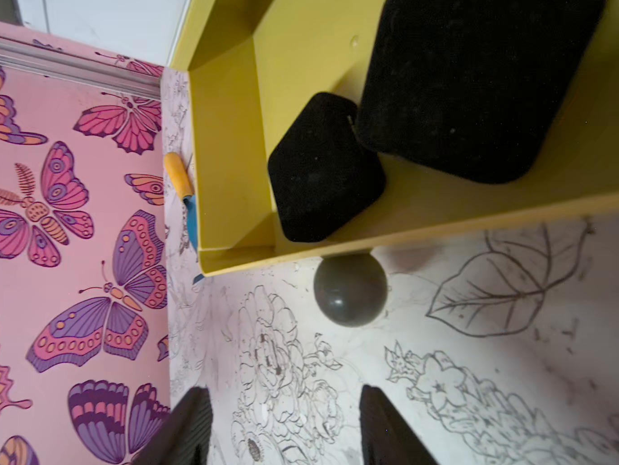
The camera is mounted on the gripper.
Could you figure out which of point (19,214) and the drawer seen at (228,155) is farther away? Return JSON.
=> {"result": "point (19,214)"}
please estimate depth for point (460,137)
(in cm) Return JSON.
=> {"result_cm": 9.3}
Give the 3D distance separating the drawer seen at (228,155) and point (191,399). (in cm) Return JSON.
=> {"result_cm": 15.5}
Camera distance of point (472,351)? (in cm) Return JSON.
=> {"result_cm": 11.6}
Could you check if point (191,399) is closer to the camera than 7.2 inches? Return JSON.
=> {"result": true}
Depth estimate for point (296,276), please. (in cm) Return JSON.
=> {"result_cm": 20.4}
